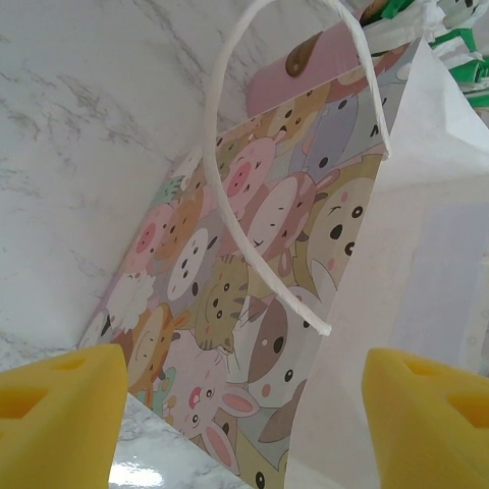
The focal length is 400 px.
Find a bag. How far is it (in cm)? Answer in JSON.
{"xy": [221, 354], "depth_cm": 18.8}
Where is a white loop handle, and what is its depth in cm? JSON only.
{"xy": [299, 306], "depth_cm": 14.0}
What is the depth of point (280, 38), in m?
0.487
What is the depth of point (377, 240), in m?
0.289
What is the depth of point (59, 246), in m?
0.339
